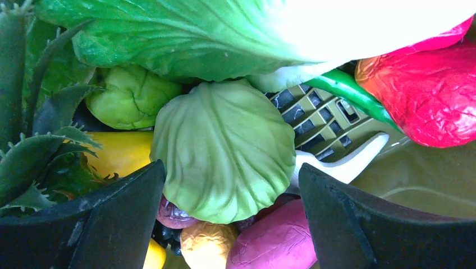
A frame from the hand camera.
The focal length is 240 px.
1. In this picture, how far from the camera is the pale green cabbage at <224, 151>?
13.5 centimeters
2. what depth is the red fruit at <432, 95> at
12.6 centimeters
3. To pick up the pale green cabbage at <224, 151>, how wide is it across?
7.9 centimeters
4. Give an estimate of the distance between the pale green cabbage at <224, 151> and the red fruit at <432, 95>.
11.4 centimeters
